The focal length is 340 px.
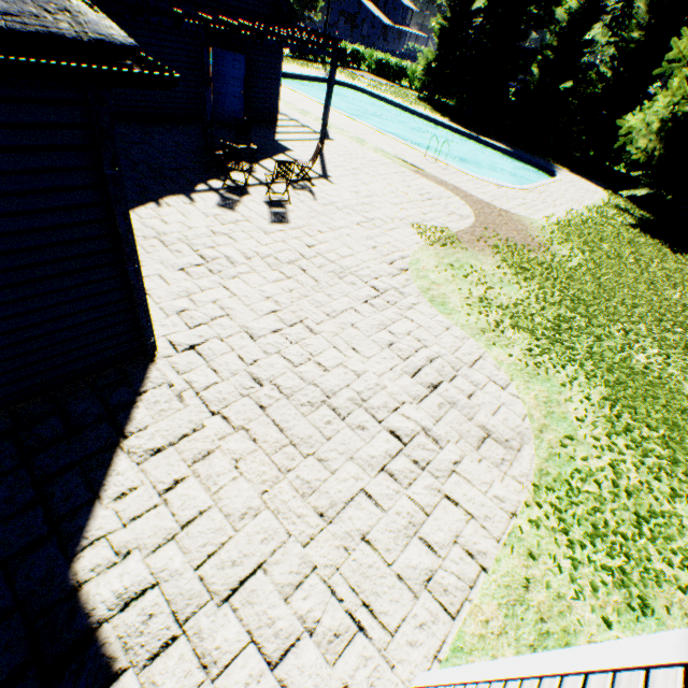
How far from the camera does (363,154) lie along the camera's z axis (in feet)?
47.9

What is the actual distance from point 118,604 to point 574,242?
15160mm

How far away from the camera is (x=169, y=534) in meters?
3.40

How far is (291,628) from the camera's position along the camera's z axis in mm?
3107

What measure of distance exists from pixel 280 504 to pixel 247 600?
0.89 m

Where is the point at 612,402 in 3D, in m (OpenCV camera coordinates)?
(5.04, 1.10, 6.46)

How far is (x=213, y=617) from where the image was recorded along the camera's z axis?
3.04 meters

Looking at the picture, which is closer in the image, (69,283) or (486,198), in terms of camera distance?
(69,283)

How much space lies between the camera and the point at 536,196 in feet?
53.1

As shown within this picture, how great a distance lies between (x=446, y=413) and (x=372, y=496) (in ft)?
6.20

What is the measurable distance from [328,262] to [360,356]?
2.87 meters

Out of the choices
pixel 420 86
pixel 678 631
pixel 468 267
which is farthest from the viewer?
pixel 420 86

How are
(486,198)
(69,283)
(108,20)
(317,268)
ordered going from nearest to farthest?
1. (108,20)
2. (69,283)
3. (317,268)
4. (486,198)

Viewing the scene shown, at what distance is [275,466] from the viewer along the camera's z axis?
414cm

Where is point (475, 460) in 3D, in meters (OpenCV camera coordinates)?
(1.85, 1.64, 4.84)

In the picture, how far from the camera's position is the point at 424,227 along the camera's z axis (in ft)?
33.4

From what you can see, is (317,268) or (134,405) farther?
(317,268)

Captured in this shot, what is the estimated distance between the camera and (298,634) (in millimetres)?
3086

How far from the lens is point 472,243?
10.4m

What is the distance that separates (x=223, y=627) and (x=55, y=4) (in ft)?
16.2

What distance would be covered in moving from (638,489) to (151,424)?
6827 mm

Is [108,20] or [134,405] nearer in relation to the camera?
[108,20]

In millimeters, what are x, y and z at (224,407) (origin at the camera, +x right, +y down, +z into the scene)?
(-1580, 843, 4535)
